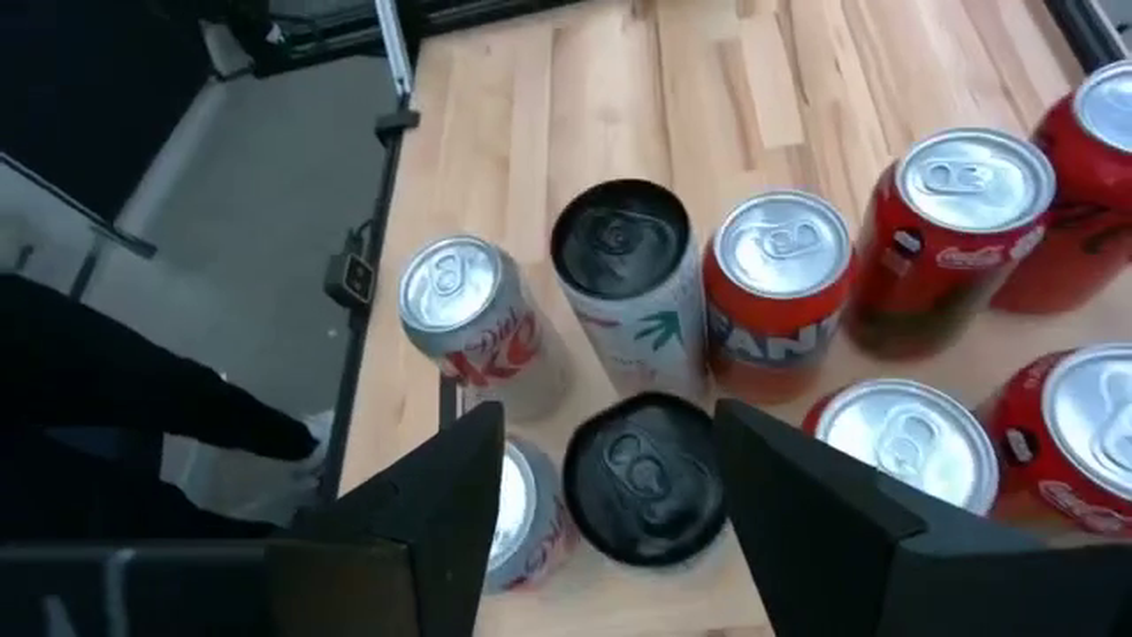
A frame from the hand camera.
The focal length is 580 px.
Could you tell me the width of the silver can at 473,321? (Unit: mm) around 57 mm
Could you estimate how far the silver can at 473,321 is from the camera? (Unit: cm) around 26.0 cm
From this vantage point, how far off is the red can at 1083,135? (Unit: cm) around 22.7 cm
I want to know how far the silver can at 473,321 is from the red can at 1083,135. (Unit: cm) around 26.2 cm
